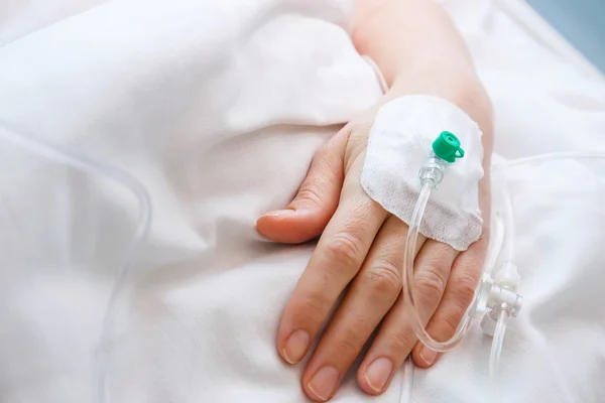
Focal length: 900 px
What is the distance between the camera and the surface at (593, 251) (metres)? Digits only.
0.447
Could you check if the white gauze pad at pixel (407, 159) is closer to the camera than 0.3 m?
nope
